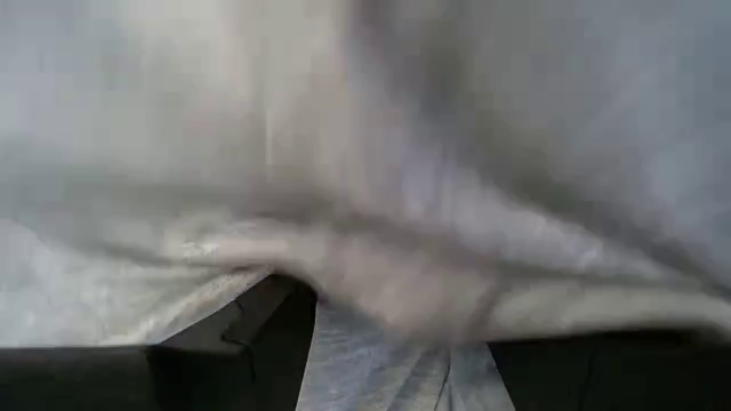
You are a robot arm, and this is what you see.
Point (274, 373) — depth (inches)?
Maybe 2.7 in.
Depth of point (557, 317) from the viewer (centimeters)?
It's about 6.9 cm away.
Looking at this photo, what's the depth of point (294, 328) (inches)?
3.1 in.
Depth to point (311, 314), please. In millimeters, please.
Its depth is about 92 mm.
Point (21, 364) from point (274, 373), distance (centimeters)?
Straight line: 4.0 cm.
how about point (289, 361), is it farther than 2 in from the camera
Yes.
